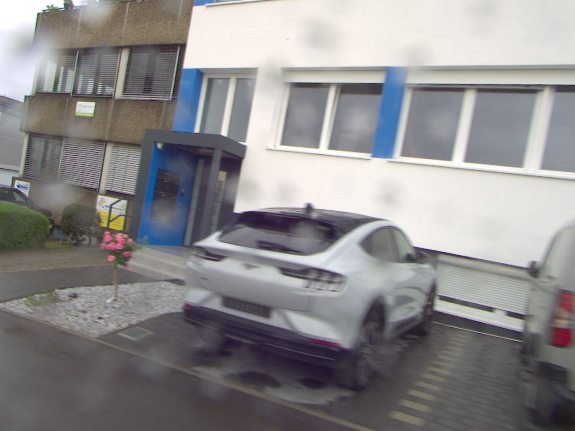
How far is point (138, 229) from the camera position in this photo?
9968 millimetres

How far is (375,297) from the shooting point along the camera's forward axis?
13.0ft

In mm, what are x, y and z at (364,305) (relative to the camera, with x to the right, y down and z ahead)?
(647, 728, 3760)

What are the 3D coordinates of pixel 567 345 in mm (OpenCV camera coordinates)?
(2023, 908, 3294)

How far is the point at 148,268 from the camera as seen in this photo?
30.6ft

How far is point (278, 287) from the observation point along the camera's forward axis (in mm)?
3651

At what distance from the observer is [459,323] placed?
7.83 meters

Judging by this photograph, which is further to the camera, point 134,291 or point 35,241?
point 35,241

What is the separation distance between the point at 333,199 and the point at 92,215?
24.1 ft

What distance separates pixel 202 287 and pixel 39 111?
1660cm

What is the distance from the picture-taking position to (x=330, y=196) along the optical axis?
906 cm

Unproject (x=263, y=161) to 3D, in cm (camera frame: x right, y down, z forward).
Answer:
(-53, -114, 986)

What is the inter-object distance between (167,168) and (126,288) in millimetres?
4006

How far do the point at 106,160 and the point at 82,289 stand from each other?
1002cm

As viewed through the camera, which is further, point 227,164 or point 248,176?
point 227,164

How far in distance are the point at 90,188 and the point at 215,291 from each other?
1364 cm

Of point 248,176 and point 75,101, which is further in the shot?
point 75,101

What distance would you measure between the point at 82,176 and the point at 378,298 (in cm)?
1467

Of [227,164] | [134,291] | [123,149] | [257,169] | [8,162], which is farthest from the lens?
[8,162]

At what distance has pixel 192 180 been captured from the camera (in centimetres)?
1129

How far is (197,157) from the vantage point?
11367mm

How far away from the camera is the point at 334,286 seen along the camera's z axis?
3607 millimetres

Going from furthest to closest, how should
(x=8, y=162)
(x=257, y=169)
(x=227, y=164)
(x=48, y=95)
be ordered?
1. (x=8, y=162)
2. (x=48, y=95)
3. (x=227, y=164)
4. (x=257, y=169)
